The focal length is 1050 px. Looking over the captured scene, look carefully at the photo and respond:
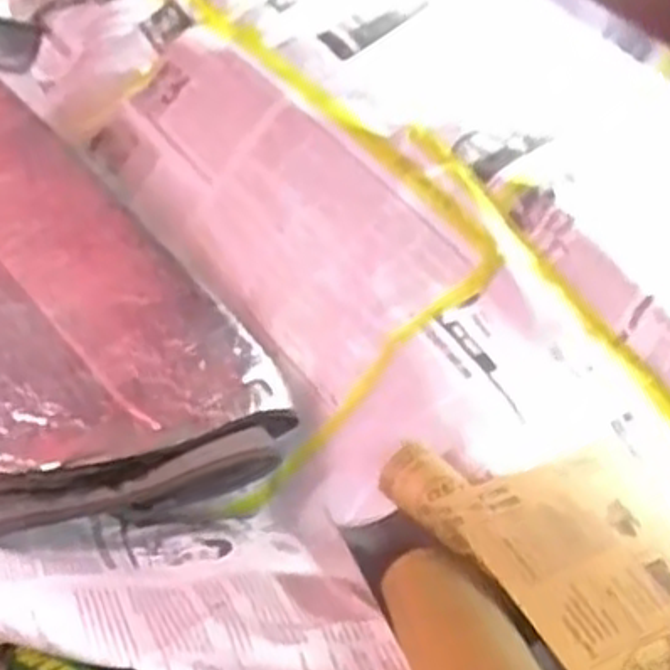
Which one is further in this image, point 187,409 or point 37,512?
point 187,409

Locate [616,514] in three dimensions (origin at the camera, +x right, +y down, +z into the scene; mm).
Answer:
(175, 112, 658)

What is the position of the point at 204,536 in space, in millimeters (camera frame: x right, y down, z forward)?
(-95, 146, 753)

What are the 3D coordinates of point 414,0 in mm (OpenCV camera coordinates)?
(80, -338, 1119)

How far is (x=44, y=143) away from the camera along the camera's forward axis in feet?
3.491

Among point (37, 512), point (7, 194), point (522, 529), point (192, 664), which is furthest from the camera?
point (7, 194)

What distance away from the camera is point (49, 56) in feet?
4.450

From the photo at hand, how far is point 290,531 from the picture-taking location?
80.5 cm

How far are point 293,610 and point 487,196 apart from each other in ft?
1.207

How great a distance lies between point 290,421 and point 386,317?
0.380ft

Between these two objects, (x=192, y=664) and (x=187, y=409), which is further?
(x=187, y=409)

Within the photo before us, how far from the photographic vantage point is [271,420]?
2.687 feet

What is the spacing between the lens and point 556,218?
82.0cm

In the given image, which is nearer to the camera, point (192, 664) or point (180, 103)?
point (192, 664)

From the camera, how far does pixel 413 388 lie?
0.793 meters

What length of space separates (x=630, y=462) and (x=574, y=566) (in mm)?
124

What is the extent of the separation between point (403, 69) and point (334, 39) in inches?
3.14

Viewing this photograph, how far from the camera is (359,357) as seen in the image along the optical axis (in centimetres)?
87.2

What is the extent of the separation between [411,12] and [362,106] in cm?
16.3

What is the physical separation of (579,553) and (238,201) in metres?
0.534

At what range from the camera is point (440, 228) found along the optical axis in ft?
2.800

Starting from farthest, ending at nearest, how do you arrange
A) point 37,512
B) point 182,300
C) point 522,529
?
point 182,300 > point 37,512 > point 522,529

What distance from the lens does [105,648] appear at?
1.982 ft
